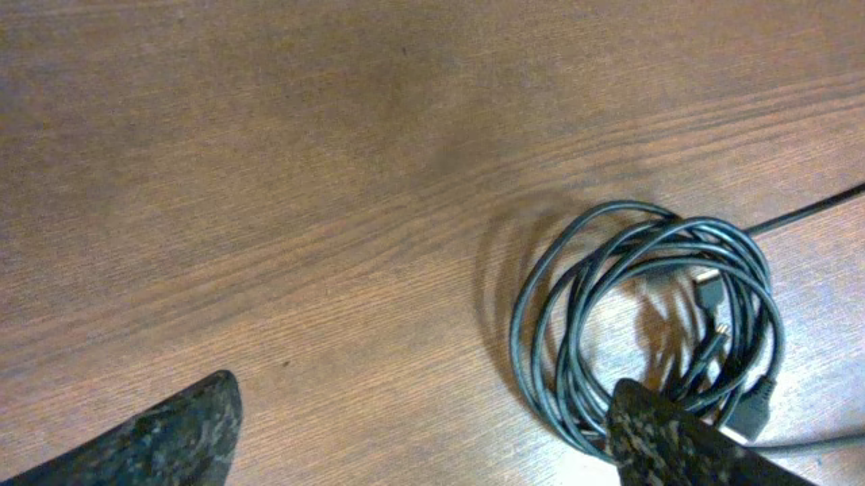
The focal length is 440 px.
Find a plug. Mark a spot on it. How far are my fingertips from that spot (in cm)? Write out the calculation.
Where the fingertips would meet: pixel (429, 399), depth ≈ 9.5 cm
Plug: pixel (749, 419), depth ≈ 28.5 cm
Ahead = object depth - fingertip depth = 28.5 - 9.5 = 19.0 cm
Right of the fingertips ≈ 20.8 cm
Down from the fingertips ≈ 8.1 cm
Straight-line distance = √(ahead² + right² + down²) = √(19.0² + 20.8² + 8.1²) = 29.3 cm
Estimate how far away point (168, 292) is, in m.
0.22
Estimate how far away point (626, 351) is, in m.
0.28
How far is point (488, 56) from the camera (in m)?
0.28
